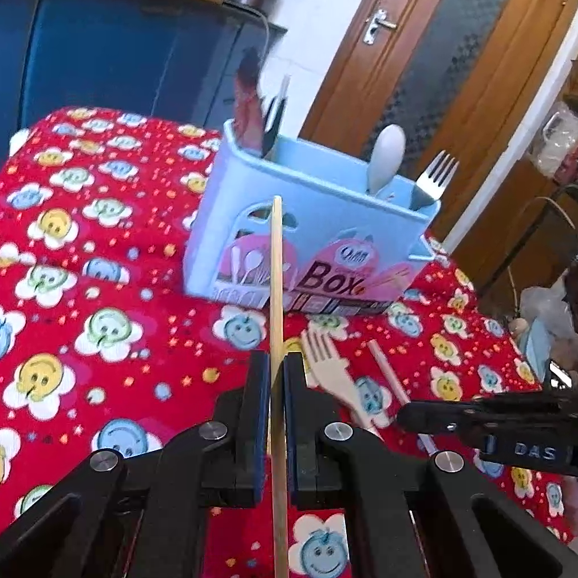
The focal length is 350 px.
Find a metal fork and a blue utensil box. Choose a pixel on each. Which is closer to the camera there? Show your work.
Metal fork: pixel (435, 175), depth ≈ 28.5 cm
Blue utensil box: pixel (316, 233), depth ≈ 22.2 cm
Compare the depths: 22.2 < 28.5
Answer: blue utensil box
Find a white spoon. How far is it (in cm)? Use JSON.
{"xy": [388, 153], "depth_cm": 25.6}
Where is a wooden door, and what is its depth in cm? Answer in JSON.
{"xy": [448, 50], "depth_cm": 117.7}
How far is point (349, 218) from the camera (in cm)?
22.0
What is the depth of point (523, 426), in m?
0.125
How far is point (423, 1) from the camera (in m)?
1.088
